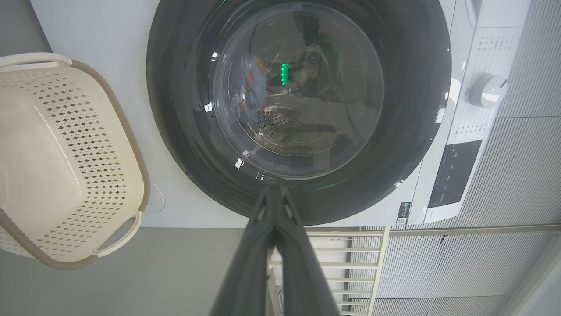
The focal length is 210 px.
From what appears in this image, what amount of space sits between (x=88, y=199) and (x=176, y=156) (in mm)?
203

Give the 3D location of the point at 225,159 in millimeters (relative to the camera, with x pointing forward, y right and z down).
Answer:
(427, -111, -19)

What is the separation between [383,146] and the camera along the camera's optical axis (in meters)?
0.392

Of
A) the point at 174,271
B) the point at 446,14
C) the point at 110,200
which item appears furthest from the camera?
the point at 174,271

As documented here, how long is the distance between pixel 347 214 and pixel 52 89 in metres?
0.621

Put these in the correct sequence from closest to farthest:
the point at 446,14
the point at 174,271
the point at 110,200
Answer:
the point at 446,14 → the point at 110,200 → the point at 174,271

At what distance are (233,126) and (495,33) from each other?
0.494m

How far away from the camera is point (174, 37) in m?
0.343

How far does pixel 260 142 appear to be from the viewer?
18.51 inches

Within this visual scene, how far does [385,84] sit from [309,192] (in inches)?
9.42

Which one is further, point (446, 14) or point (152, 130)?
point (152, 130)

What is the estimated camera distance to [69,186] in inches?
16.49

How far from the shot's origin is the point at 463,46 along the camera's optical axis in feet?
1.115

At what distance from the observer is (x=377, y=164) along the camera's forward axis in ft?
1.320

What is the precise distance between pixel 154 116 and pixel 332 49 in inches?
13.96

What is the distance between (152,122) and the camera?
0.441 m

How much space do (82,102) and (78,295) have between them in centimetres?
40.8

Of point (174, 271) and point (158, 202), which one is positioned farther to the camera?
point (174, 271)

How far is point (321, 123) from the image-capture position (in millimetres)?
430

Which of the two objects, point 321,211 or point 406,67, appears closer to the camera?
point 406,67

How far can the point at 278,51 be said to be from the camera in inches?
15.76

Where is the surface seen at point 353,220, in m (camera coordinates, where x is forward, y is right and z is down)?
(0.498, 0.171, 0.123)

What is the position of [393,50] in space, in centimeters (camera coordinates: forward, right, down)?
(33.4, 18.1, -19.0)
